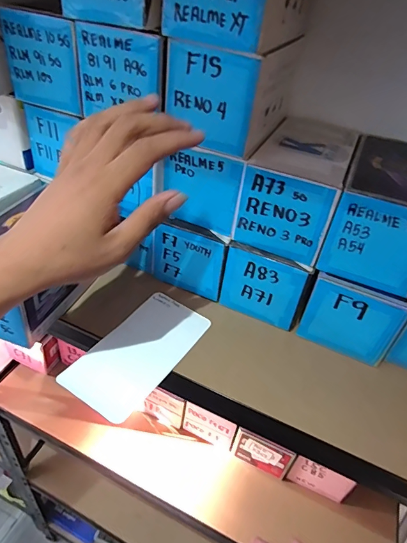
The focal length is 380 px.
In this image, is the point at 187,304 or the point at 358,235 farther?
the point at 187,304

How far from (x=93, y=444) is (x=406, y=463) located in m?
0.514

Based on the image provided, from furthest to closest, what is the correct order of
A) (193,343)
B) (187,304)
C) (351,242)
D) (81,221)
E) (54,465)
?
(54,465)
(187,304)
(193,343)
(351,242)
(81,221)

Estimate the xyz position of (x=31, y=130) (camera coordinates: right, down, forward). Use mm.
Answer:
(-218, -178, 473)

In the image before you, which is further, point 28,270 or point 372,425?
point 372,425

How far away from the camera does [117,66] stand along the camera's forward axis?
374 millimetres

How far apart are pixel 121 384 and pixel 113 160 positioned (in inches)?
8.82

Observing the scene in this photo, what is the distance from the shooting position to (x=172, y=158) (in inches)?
16.49

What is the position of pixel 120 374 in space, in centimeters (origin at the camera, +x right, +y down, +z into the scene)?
(-8.5, 10.5, 39.2)

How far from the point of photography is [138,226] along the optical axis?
0.938ft

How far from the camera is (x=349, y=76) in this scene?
0.515 meters

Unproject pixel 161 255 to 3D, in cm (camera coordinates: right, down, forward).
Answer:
(-5.5, -2.1, 49.0)

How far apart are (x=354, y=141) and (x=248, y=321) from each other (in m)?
0.252

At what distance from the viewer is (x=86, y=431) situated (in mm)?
703

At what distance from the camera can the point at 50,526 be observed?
1159 millimetres

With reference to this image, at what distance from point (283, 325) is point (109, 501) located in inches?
30.44

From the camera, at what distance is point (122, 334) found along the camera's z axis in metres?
0.439

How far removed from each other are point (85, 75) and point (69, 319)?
0.271m

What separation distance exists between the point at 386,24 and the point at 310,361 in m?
0.426

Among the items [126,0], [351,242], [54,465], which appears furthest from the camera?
[54,465]

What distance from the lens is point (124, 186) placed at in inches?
10.63

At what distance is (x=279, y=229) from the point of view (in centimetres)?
40.7
